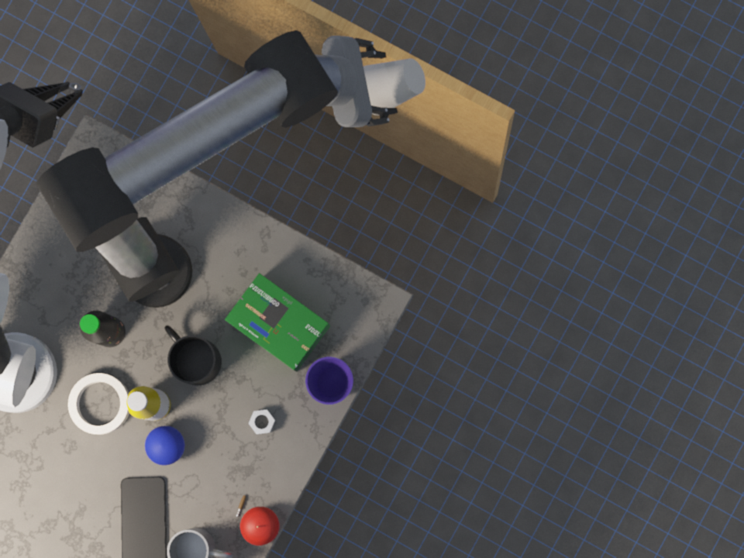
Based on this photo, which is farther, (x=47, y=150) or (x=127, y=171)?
(x=47, y=150)

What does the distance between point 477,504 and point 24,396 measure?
1.12 metres

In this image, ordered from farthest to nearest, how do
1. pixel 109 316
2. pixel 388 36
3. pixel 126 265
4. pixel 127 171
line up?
1. pixel 388 36
2. pixel 109 316
3. pixel 126 265
4. pixel 127 171

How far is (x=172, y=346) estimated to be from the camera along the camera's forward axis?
9.060 ft

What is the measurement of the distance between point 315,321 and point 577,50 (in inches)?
42.97

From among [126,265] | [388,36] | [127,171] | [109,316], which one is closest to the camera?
[127,171]

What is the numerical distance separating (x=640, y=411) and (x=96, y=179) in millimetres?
1655

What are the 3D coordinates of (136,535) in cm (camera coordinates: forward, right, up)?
(280.1, -39.7, -43.3)

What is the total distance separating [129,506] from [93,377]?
22.6 centimetres

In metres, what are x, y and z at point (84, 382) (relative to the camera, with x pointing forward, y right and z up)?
(2.817, -0.487, -0.176)

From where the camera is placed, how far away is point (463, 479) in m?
3.46

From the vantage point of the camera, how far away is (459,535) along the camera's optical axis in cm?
344.5

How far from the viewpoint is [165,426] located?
2.78m

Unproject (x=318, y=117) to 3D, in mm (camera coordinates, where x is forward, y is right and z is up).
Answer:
(3554, -115, 346)

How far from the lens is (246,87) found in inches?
90.12

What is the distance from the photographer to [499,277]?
350.0 cm

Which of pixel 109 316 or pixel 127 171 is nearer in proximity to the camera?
pixel 127 171

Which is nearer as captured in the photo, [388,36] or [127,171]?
[127,171]

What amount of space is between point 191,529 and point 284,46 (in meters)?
0.87

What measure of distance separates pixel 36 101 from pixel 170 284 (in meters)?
0.40

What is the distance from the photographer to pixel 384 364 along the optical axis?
349.0 centimetres

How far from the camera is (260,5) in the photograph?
2850mm

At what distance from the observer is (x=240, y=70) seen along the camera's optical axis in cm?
357.2
